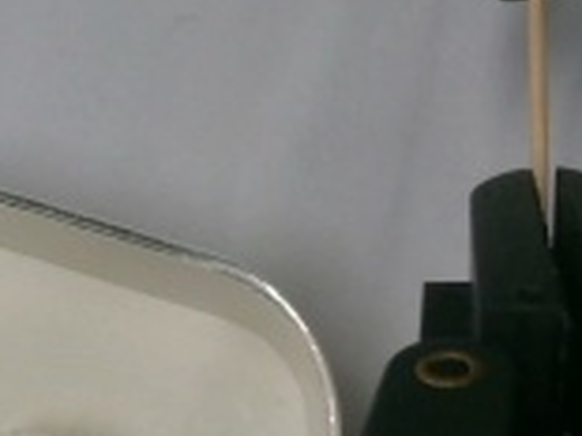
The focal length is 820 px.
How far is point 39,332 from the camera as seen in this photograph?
0.163 meters

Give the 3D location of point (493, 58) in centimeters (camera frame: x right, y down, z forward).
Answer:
(4.0, -3.1, 15.6)

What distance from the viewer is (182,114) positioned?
17.1 cm

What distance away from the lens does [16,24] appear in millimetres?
186

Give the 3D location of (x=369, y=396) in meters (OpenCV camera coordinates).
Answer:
(0.014, 0.032, 0.147)

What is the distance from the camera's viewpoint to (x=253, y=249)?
0.523 ft

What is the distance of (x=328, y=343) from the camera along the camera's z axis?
15.1cm

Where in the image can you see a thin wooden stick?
[535, 62]

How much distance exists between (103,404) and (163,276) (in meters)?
0.027

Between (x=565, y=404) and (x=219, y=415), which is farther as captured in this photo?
(x=219, y=415)

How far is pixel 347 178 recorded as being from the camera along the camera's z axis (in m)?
0.158

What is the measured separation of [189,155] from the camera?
168 mm

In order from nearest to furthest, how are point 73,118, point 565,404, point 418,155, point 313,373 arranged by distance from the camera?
point 565,404 < point 313,373 < point 418,155 < point 73,118

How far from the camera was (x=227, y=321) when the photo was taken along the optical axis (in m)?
0.154

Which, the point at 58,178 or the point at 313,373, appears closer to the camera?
the point at 313,373

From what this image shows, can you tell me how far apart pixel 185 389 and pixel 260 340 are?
0.016m

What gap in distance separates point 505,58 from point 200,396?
0.279ft
